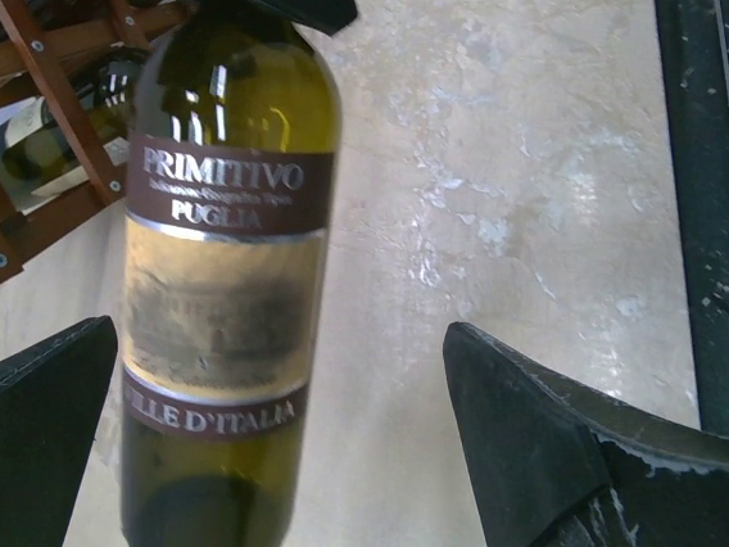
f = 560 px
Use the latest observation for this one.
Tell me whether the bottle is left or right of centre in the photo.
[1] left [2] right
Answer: [1] left
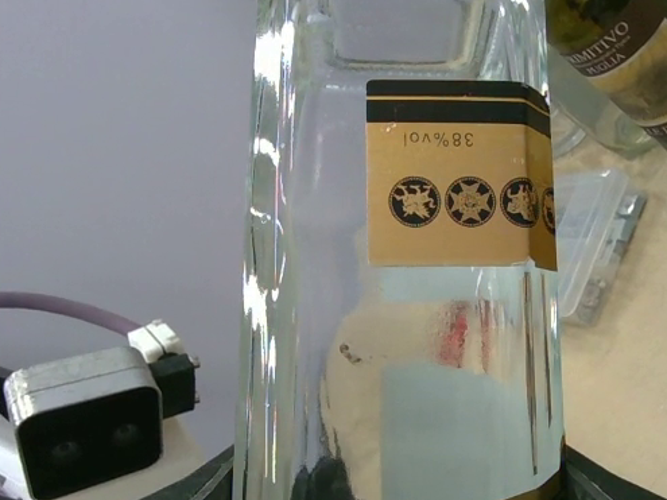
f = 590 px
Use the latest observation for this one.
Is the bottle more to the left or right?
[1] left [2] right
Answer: [2] right
